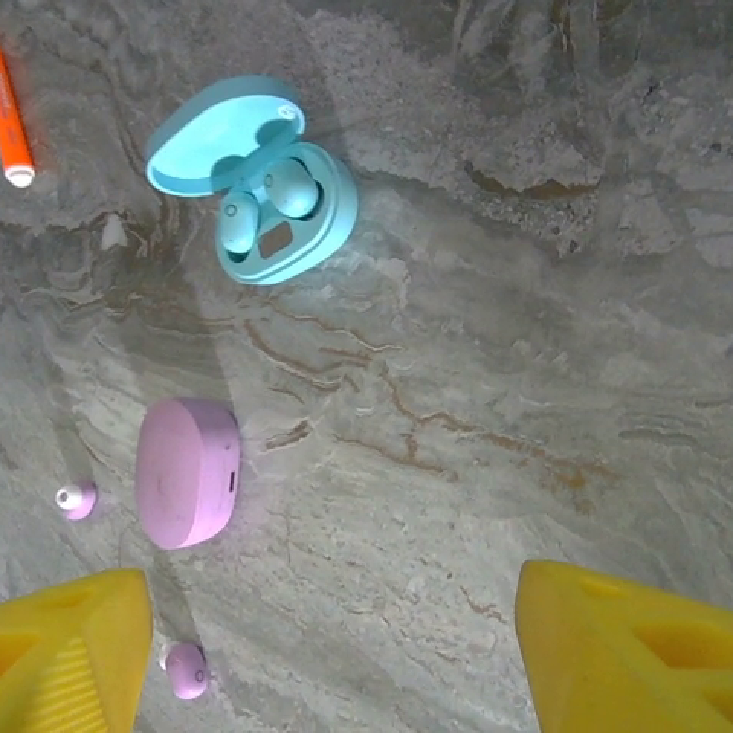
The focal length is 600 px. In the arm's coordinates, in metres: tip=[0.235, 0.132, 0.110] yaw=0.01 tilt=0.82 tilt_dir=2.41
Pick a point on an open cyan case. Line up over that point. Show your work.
Open cyan case: at (295, 245)
Going straight down, the gripper lands at: (542, 507)
Offset right in the picture ≈ -0.071 m
Offset up in the picture ≈ 0.085 m
Picture right, in the arm's axes = (cos(yaw), sin(yaw)) = (cos(0.01), sin(0.01)) = (1.000, 0.010)
Picture up, in the arm's axes = (-sin(yaw), cos(yaw)) = (-0.010, 1.000)
Move = offset right × picture right + offset up × picture up = -0.071 × (1.000, 0.010) + 0.085 × (-0.010, 1.000) = (-0.072, 0.084) m
Target = tip + move = (0.235, 0.132) + (-0.072, 0.084) = (0.163, 0.216) m
Distance to move = √((-0.072)² + 0.084²) = 0.111 m
Lined up before moving (within 0.02 m)? 0.111 ≥ 0.02, so no
